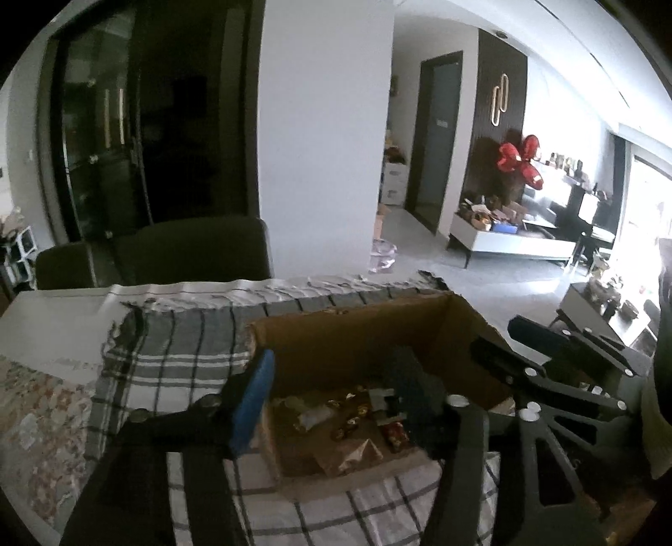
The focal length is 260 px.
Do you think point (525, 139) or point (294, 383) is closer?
point (294, 383)

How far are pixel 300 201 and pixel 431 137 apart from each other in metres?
2.32

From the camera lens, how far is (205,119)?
1022mm

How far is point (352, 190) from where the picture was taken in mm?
1213

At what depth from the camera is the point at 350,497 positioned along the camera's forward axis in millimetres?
211

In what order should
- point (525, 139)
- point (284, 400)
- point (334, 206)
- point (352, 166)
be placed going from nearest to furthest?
point (284, 400)
point (352, 166)
point (334, 206)
point (525, 139)

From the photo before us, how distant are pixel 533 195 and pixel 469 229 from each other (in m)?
1.15

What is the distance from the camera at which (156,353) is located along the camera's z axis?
0.35 metres

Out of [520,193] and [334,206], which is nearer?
[334,206]

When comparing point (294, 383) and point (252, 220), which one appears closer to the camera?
point (294, 383)

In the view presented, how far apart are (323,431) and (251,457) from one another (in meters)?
0.09

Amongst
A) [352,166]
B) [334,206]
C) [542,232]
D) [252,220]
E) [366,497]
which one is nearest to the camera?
[366,497]

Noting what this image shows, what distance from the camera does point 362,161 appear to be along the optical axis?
3.722ft

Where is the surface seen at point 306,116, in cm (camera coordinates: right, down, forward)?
(-11.6, -74.9, 96.0)

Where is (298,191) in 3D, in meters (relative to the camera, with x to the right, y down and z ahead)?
(-0.163, -0.449, 1.166)

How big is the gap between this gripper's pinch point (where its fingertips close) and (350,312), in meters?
0.12

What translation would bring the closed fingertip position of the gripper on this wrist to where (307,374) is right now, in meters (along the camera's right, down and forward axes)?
(-0.029, 0.067, 0.154)

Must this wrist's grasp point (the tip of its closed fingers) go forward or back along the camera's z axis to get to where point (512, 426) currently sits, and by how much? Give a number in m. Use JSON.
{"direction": "back", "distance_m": 0.067}

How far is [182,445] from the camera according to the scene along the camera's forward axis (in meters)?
0.06

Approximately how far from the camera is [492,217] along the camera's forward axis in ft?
6.17

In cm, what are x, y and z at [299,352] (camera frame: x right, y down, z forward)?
(-3.5, 6.8, 25.8)

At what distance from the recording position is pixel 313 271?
1.45 m

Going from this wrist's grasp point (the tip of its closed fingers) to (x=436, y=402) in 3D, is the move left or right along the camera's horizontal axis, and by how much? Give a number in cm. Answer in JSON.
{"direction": "right", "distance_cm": 3.7}

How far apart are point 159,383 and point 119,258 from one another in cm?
152.8

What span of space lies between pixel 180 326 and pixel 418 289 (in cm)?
47.3

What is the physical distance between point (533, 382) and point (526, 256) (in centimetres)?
283.9

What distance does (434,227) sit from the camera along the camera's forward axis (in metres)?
2.68
